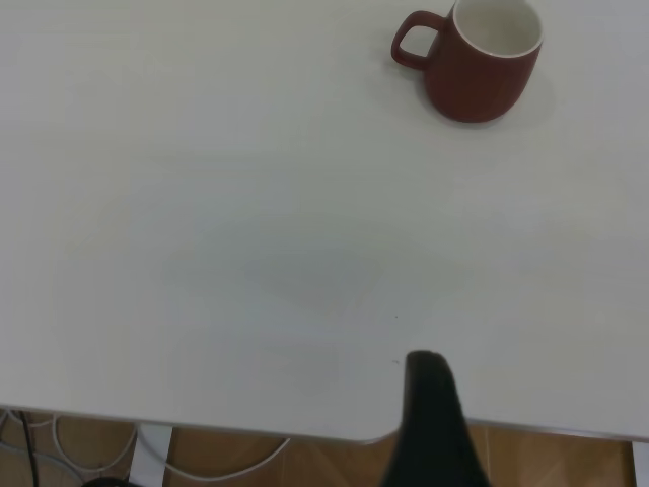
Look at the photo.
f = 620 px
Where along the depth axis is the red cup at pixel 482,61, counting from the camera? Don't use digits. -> fifty centimetres
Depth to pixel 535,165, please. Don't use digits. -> fifty-seven centimetres
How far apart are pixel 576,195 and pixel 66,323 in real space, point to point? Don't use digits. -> forty-four centimetres
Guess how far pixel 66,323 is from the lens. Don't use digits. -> forty-seven centimetres
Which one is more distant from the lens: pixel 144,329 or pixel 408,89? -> pixel 408,89
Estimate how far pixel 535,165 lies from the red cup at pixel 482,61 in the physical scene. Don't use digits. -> twelve centimetres
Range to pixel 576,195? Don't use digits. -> fifty-six centimetres
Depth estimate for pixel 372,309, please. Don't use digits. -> forty-nine centimetres
